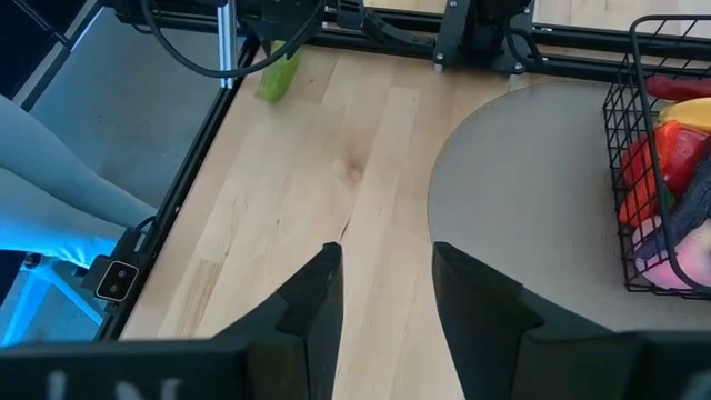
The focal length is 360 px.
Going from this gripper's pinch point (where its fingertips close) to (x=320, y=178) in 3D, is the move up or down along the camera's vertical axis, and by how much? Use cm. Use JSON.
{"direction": "up", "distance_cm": 4.9}

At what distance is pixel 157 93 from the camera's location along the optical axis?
1.56 m

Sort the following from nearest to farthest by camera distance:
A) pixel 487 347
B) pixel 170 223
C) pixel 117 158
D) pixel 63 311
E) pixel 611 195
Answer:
pixel 487 347, pixel 611 195, pixel 170 223, pixel 63 311, pixel 117 158

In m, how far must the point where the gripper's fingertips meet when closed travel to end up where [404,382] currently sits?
0.32

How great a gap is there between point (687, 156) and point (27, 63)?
1900 mm

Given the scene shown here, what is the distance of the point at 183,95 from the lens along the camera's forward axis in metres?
1.54

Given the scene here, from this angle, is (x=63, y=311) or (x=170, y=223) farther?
(x=63, y=311)

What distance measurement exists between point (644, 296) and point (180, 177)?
0.59 metres

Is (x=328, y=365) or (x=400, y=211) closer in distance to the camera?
(x=328, y=365)

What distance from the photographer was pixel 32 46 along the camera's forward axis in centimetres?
134.4

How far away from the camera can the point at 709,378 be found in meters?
0.03

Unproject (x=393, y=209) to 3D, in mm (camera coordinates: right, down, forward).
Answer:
(48, 10, 453)

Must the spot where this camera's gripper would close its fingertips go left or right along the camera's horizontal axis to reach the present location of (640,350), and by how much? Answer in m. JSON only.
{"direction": "right", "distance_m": 0.020}

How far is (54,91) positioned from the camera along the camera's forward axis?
5.407 feet

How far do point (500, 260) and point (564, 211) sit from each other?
101mm

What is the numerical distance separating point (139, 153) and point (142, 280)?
1202 millimetres

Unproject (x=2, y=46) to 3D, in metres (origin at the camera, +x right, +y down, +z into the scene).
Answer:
(-1.232, -0.541, 1.241)

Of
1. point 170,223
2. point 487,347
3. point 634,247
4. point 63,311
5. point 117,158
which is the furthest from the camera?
point 117,158

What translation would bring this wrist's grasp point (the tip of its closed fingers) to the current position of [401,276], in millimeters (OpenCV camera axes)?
(43, 69, 310)

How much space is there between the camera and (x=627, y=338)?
0.04m

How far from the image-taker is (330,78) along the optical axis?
55.1cm

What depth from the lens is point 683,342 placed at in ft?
0.11

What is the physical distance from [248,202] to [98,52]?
71.19 inches

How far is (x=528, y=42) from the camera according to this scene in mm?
478

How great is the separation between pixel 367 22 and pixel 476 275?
509mm

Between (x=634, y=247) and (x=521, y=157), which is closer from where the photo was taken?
(x=634, y=247)

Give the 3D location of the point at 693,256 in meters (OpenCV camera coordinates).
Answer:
(0.307, 0.050, 0.321)
